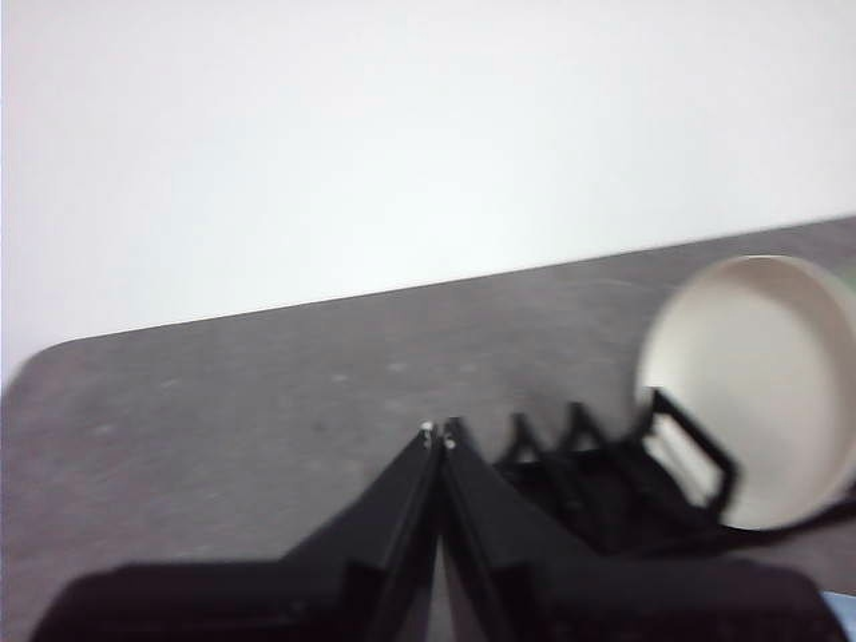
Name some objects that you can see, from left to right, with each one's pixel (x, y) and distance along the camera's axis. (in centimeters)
- black dish rack: [611, 495]; 48.8 cm
- white plate: [760, 351]; 46.4 cm

